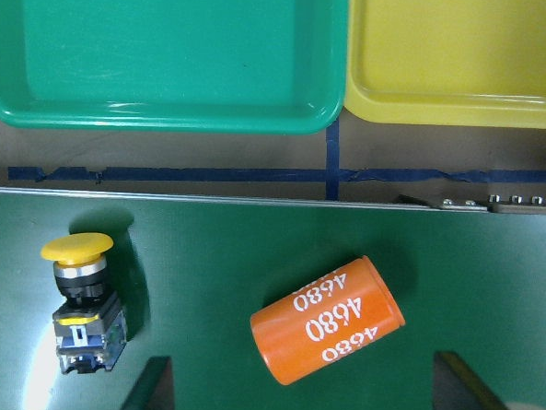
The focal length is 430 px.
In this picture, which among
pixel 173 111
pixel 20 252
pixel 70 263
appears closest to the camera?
pixel 70 263

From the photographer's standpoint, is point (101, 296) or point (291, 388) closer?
point (101, 296)

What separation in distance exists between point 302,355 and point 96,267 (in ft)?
0.421

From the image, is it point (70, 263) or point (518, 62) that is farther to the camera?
point (518, 62)

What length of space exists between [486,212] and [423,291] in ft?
0.211

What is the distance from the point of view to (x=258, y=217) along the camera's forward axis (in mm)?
269

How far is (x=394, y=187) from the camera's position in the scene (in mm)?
338

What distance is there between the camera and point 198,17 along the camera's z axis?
12.19 inches

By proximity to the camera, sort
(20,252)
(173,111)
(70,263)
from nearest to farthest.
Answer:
(70,263)
(20,252)
(173,111)

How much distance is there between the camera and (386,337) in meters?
0.284

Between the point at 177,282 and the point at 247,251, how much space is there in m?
0.049

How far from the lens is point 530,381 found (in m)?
0.291

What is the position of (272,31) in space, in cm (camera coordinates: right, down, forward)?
(-0.1, -12.6, 31.2)

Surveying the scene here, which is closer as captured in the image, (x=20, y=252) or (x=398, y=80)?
(x=20, y=252)

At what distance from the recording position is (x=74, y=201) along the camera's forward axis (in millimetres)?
264

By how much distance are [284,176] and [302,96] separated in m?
0.062

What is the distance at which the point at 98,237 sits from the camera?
258mm

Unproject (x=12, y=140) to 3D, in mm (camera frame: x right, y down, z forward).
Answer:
(-197, -49, 321)

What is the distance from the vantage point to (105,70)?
31.3cm

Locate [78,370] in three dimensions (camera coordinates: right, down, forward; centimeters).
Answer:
(-11.2, 9.6, 24.4)

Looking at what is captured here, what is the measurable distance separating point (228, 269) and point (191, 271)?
0.024 meters

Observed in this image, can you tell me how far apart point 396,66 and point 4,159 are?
11.98 inches

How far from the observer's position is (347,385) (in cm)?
28.6
